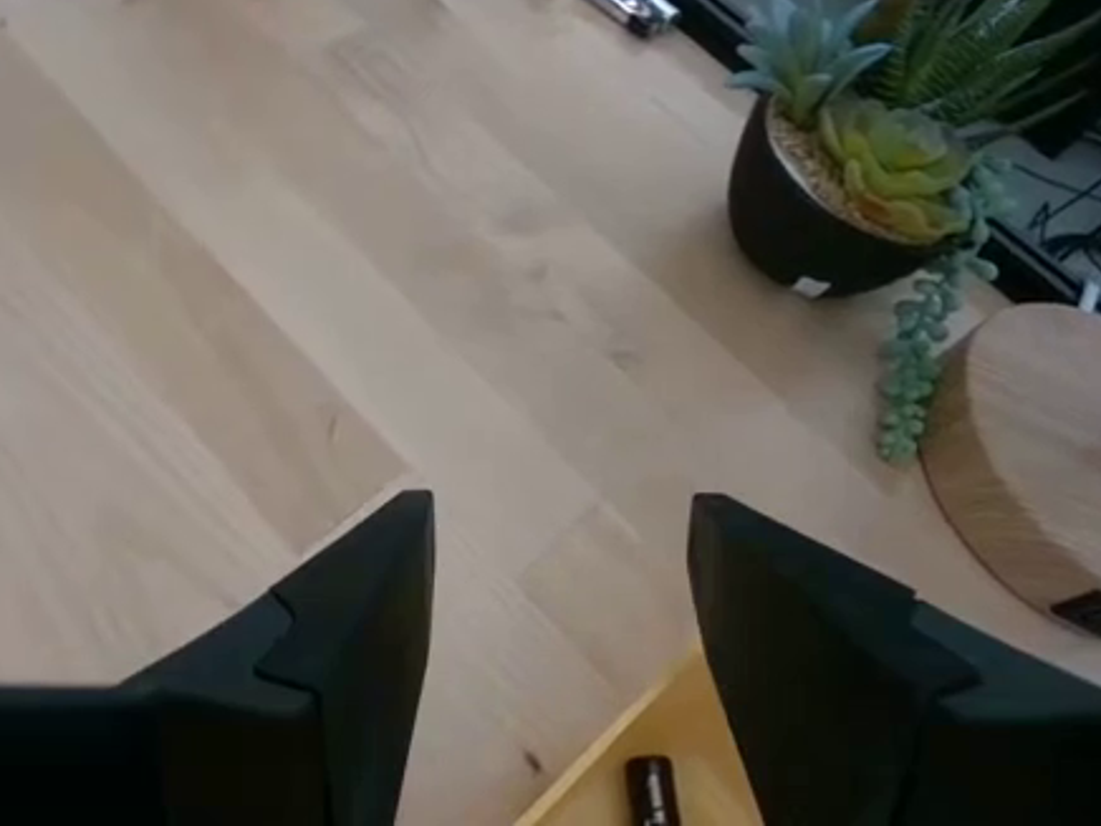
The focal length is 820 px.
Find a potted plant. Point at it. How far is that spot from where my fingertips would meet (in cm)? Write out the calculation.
Where the fingertips would meet: pixel (568, 514), depth ≈ 10.9 cm
Potted plant: pixel (902, 82), depth ≈ 32.2 cm
Forward = object depth − fingertip depth = 32.2 − 10.9 = 21.3 cm
Right of the fingertips ≈ 15.4 cm
Down from the fingertips ≈ -13.5 cm
Straight-line distance = √(forward² + right² + down²) = √(21.3² + 15.4² + (-13.5)²) = 29.5 cm
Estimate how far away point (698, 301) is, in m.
0.351
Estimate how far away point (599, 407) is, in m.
0.309
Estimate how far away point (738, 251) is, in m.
0.373
